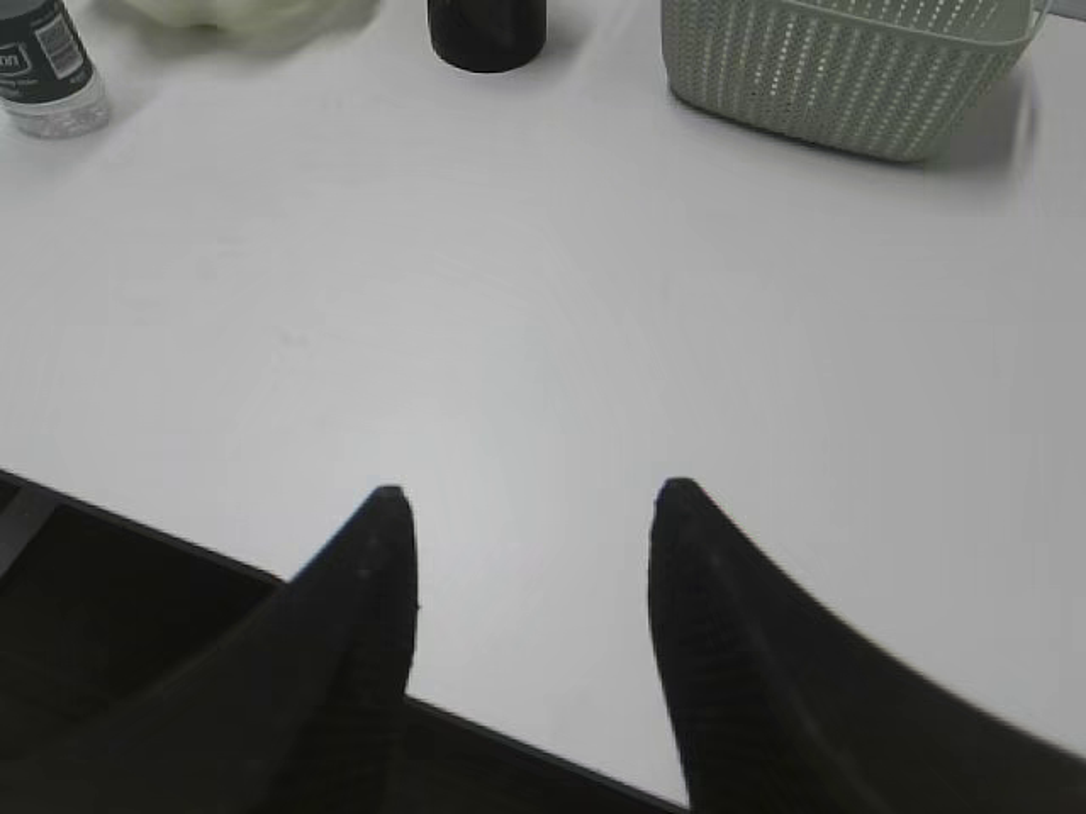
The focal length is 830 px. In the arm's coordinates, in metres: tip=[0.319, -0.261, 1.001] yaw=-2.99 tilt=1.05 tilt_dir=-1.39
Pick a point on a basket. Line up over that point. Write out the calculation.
Basket: at (873, 77)
Going straight down, the gripper lands at: (556, 798)
Gap right in the image: about 0.172 m
Gap up in the image: about 0.327 m
Image right, in the arm's axes = (cos(yaw), sin(yaw)) = (cos(-2.99), sin(-2.99)) = (-0.989, -0.151)
Image up, in the arm's axes = (-sin(yaw), cos(yaw)) = (0.151, -0.989)
Move = gap right * image right + gap up * image up = 0.172 * (-0.989, -0.151) + 0.327 * (0.151, -0.989) = (-0.121, -0.349) m
New position = tip + move = (0.319, -0.261) + (-0.121, -0.349) = (0.198, -0.610) m
Length of the move = sqrt((-0.121)^2 + (-0.349)^2) = 0.369 m
Lined up before the move (within 0.02 m)? 0.369 >= 0.02, so no
